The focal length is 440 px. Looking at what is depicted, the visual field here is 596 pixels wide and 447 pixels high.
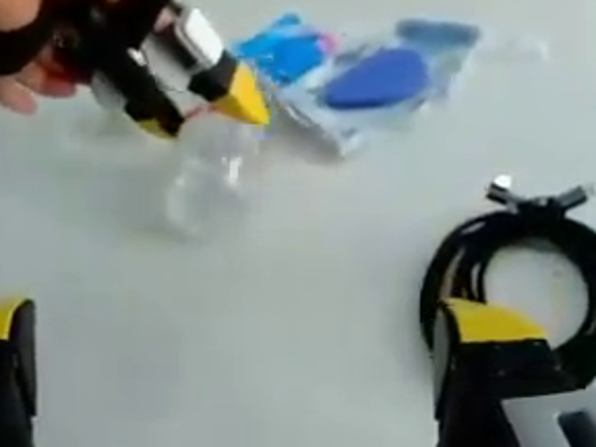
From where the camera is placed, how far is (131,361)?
0.683 ft

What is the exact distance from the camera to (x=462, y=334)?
0.099 metres

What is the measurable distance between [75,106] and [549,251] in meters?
0.515

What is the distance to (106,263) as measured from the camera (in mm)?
265

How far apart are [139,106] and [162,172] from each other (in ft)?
0.236

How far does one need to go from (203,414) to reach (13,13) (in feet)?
0.649

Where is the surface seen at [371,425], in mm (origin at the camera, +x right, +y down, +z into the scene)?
(33, 86, 170)

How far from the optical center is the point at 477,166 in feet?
0.901

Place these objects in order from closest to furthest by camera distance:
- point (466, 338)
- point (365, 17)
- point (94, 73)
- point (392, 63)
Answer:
1. point (466, 338)
2. point (94, 73)
3. point (392, 63)
4. point (365, 17)

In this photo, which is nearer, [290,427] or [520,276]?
[290,427]

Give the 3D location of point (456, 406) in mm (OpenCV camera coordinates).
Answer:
(34, 40, 84)

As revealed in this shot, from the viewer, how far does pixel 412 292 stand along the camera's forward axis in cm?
21.7

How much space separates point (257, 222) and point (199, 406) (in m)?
0.126

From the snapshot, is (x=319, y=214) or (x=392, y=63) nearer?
(x=319, y=214)

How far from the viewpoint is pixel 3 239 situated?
0.297m

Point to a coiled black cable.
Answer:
(528, 270)

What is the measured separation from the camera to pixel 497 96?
0.330 metres

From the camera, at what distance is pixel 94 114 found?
45.1 cm
